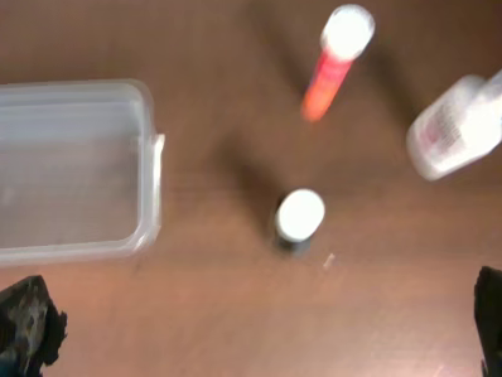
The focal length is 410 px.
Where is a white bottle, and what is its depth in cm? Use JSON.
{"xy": [458, 130], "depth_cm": 33.4}
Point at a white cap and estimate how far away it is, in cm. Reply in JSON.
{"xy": [302, 211], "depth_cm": 29.8}
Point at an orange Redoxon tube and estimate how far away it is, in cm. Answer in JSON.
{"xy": [348, 25], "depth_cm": 31.2}
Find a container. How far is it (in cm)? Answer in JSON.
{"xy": [4, 174], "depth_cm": 40.6}
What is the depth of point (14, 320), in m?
0.07
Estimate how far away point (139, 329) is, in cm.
37.0
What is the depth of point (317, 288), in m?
0.39
